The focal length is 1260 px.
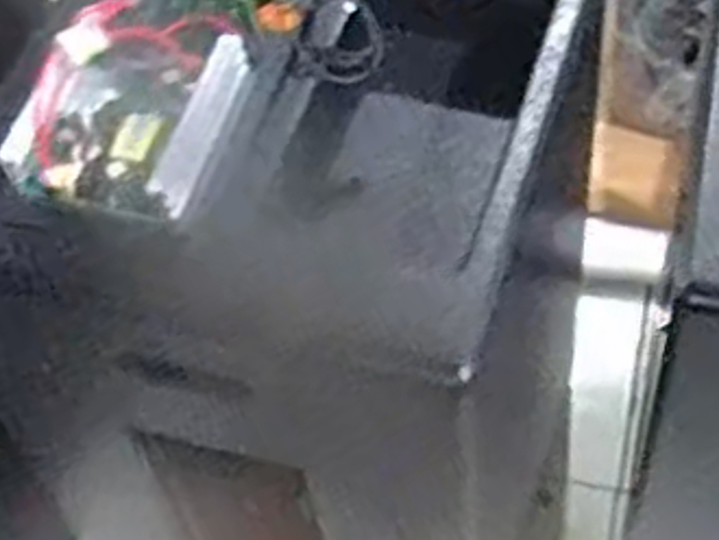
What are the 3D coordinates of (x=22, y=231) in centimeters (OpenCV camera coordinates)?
(-21.8, -2.6, 86.7)

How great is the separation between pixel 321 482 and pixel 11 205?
0.31 metres

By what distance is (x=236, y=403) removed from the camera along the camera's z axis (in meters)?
0.93

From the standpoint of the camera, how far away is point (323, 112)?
0.94 m

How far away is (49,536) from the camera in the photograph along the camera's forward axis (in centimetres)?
142.5

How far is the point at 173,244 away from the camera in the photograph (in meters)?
0.86

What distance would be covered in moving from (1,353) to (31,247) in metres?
0.11

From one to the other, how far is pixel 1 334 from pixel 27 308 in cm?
3.9

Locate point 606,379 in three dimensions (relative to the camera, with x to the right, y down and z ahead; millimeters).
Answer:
(290, 130, 1463)

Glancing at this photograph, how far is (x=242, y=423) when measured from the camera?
95.0cm

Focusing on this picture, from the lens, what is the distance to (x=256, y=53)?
89.7 cm

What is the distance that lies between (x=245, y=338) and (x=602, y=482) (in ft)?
2.23

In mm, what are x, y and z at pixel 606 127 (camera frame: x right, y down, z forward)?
(342, -198, 1714)

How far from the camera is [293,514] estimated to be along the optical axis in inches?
41.37

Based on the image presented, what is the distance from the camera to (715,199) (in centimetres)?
85.2

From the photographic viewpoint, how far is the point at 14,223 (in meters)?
0.87
